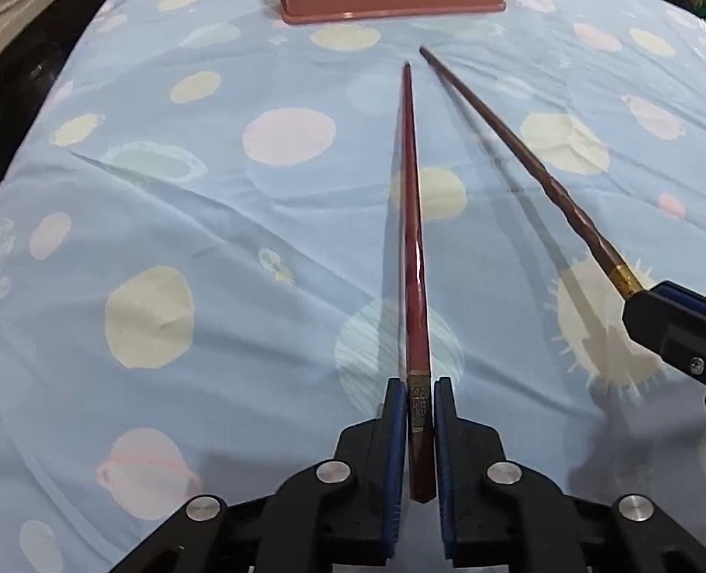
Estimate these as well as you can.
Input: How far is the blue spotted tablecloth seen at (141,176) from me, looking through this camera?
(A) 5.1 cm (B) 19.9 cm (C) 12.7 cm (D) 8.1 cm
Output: B
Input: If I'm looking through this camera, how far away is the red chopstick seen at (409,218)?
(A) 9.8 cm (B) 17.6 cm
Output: B
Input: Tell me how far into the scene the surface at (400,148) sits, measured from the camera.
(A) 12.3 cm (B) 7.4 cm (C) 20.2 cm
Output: C
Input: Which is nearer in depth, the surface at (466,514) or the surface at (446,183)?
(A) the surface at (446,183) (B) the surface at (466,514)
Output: B
